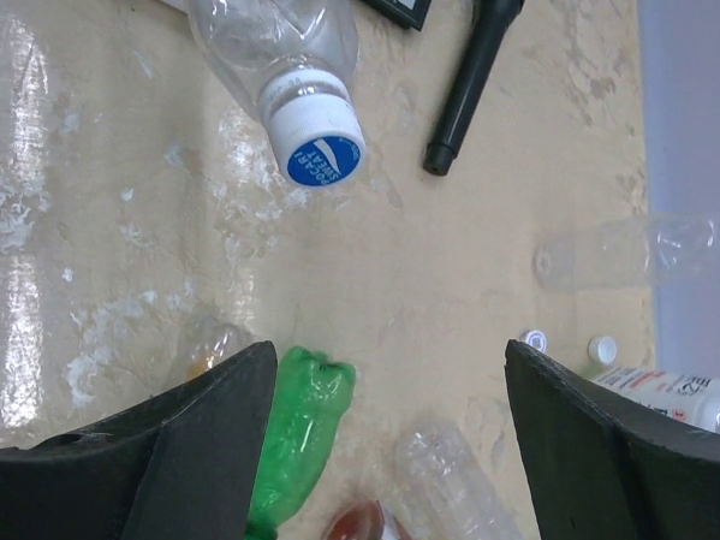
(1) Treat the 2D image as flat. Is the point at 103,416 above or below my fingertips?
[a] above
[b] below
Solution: [b]
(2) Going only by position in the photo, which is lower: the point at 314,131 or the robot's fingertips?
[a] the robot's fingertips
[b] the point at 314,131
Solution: [a]
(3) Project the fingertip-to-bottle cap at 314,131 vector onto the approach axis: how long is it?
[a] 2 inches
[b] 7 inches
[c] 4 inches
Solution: [a]
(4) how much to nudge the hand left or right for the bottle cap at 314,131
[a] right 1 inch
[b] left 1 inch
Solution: [b]
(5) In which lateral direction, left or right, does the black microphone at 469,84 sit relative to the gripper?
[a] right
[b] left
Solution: [a]
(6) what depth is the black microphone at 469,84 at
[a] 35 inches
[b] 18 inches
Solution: [b]
